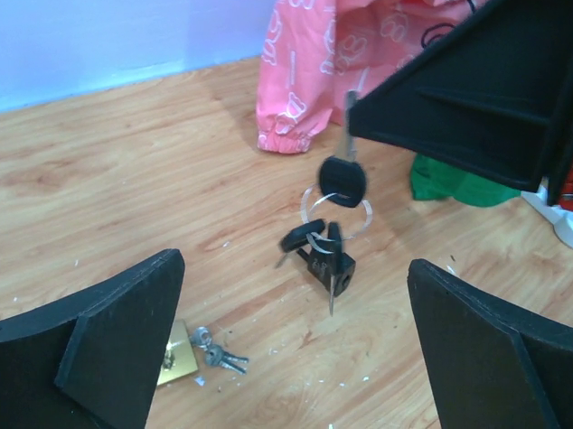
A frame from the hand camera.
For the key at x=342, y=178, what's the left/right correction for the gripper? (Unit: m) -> right 0.022 metres
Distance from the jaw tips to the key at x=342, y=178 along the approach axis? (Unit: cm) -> 6.0 centimetres
